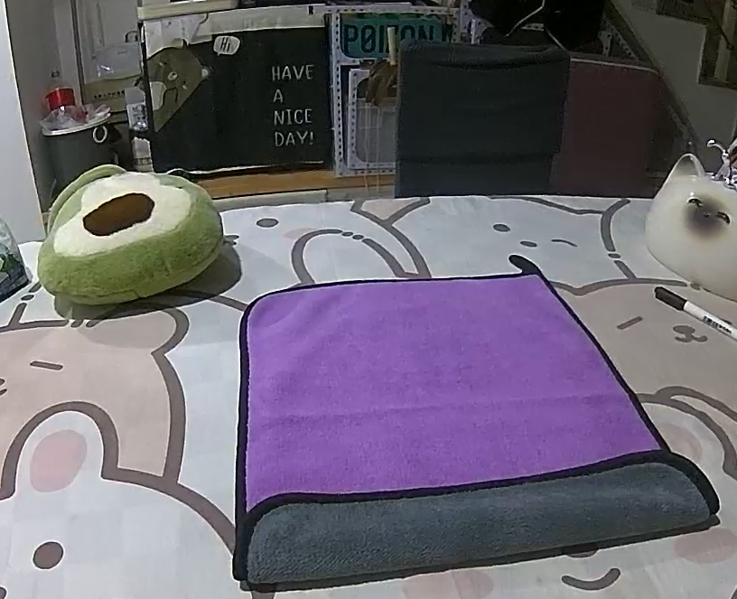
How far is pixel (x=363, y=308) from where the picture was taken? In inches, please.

22.6 in

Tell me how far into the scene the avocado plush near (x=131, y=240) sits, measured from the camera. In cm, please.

55.2 cm

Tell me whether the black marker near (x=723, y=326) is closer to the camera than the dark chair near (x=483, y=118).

yes

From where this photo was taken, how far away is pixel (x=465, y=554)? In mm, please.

346 mm

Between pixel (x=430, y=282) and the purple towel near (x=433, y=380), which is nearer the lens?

the purple towel near (x=433, y=380)

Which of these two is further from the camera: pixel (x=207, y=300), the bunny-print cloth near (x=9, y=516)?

pixel (x=207, y=300)

